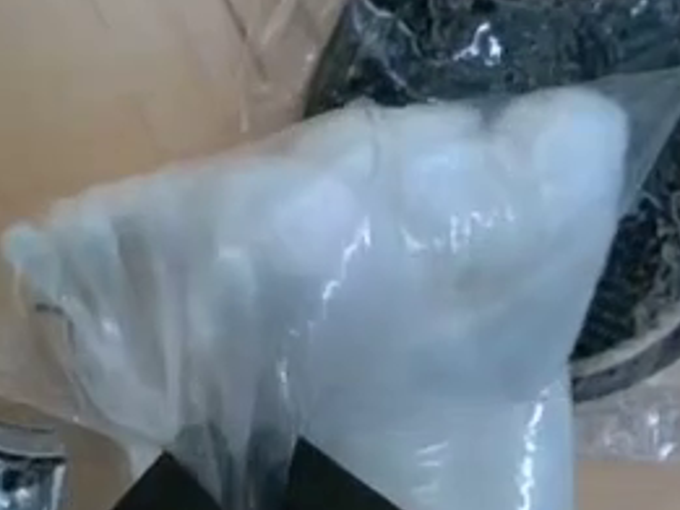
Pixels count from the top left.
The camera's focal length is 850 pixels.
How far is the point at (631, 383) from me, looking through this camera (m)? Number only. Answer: 0.145
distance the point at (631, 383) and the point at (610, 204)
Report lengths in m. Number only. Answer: 0.036
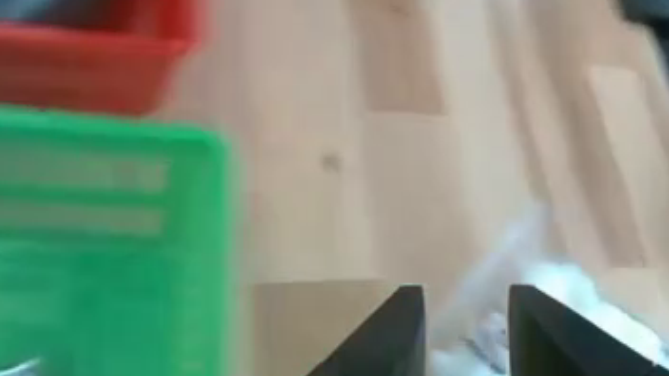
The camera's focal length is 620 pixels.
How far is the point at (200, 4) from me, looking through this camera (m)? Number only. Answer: 0.194
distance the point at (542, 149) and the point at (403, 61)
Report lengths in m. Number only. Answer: 0.076
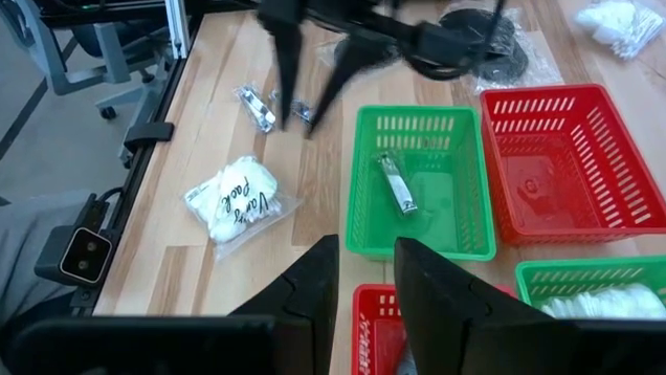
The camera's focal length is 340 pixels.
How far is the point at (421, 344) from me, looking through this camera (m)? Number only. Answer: 0.081
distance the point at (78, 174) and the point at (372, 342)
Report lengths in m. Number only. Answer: 1.713
